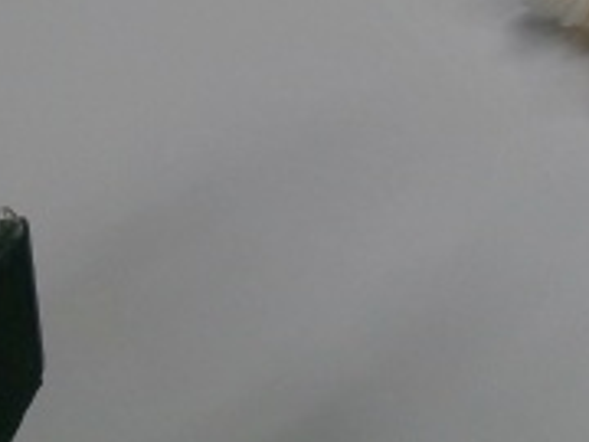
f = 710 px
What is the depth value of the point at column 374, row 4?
23.4 centimeters
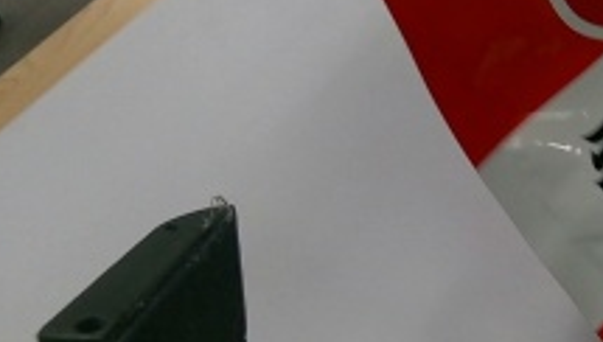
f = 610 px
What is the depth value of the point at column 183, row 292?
8.1 centimeters
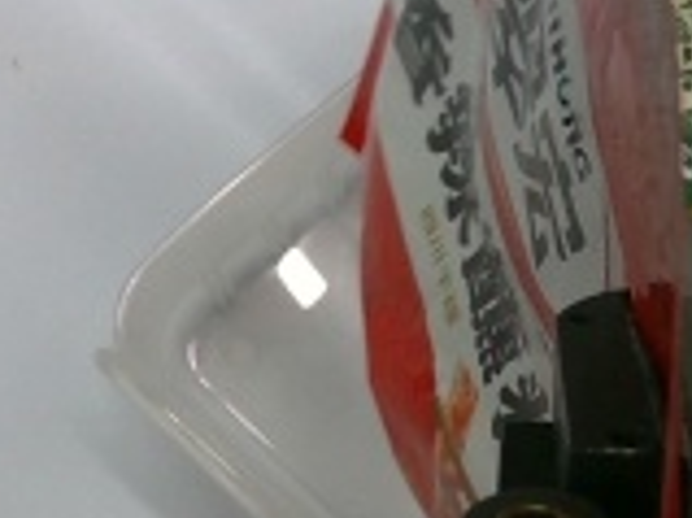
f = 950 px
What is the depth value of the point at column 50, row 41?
34.9 centimeters
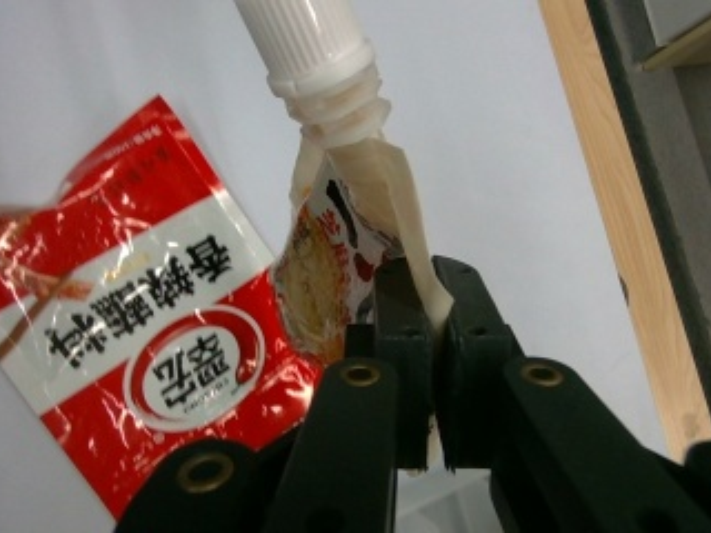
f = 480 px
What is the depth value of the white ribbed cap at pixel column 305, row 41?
8.1 centimeters
